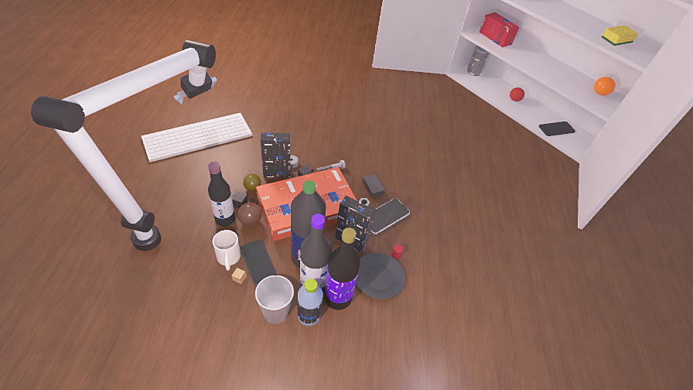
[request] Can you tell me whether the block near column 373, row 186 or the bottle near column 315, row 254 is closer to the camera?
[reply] Closer: the bottle
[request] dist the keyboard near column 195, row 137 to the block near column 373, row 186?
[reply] It comes to 0.65 m.
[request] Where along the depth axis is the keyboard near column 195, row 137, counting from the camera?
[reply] Its depth is about 1.45 m.
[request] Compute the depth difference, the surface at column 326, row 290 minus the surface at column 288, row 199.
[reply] My estimate is -0.20 m.
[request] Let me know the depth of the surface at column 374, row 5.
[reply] The depth is 2.30 m.
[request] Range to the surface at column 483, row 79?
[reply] Around 1.89 m.
